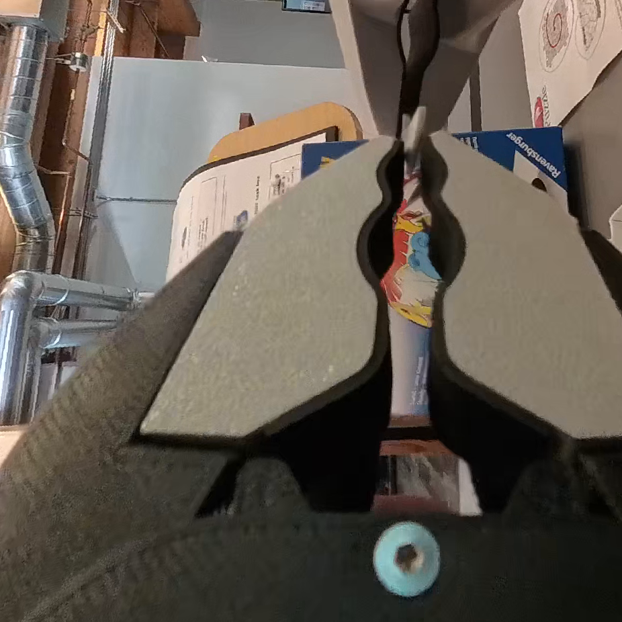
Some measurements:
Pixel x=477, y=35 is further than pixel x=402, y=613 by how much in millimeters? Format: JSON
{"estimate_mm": 86}
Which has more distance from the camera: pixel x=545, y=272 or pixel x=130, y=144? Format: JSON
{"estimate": "pixel x=130, y=144"}
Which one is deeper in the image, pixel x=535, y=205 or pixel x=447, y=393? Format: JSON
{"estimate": "pixel x=535, y=205"}
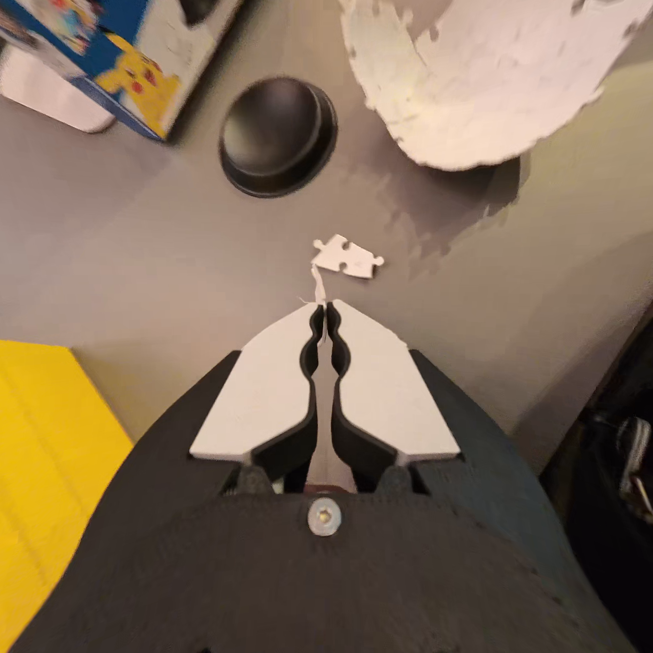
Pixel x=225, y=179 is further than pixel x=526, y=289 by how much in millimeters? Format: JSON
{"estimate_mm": 53}
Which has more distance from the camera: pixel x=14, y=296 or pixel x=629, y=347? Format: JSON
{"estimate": "pixel x=14, y=296"}
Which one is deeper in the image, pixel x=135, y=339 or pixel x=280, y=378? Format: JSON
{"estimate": "pixel x=135, y=339"}
